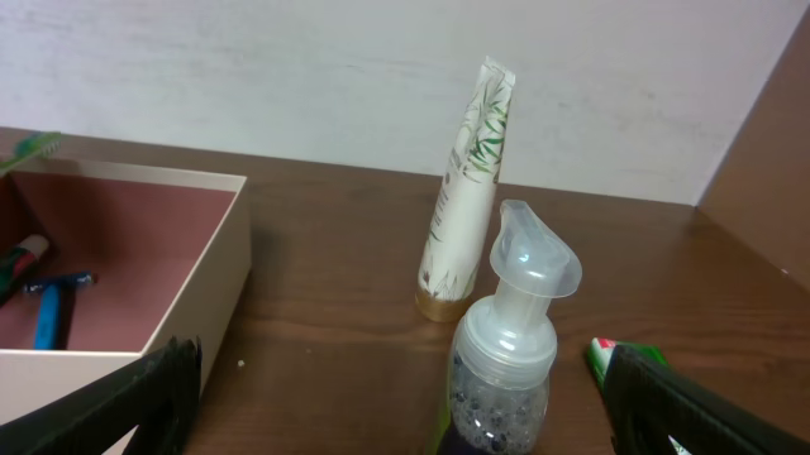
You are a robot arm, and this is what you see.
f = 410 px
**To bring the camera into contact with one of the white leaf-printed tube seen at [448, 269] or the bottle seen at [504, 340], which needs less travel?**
the bottle

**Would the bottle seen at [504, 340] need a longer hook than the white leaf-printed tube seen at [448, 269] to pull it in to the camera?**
no

